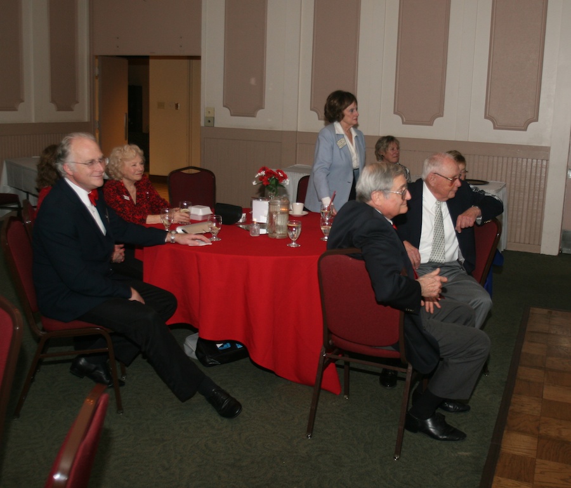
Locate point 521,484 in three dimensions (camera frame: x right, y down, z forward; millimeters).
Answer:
(934, 951, 2465)

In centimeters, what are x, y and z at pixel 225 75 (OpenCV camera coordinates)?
(-75, -212, 784)

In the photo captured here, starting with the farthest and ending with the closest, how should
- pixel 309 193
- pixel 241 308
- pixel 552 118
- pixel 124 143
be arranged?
pixel 124 143
pixel 552 118
pixel 309 193
pixel 241 308

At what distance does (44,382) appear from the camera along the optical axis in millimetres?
3248

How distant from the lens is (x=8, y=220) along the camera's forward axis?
9.33 ft

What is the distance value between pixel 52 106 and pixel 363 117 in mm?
4156

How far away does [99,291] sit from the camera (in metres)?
2.79

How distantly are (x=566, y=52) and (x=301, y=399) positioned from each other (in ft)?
16.0

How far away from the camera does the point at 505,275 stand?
5691mm

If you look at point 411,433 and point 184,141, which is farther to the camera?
point 184,141

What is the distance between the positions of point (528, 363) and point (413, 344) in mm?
1501

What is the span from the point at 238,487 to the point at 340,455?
1.58ft

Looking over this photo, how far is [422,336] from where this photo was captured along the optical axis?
8.36ft

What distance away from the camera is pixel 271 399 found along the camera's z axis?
3.12 m

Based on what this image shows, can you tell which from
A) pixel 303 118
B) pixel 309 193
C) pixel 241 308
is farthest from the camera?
pixel 303 118

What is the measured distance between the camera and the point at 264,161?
308 inches

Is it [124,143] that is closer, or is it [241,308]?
[241,308]

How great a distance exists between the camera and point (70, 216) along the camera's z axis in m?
2.73

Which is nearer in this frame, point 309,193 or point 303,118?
point 309,193

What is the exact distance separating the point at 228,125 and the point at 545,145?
378 centimetres

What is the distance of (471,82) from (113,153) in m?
4.31

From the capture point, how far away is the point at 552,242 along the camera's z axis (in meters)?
6.63

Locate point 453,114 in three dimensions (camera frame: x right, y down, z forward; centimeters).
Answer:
(183, -140, 676)
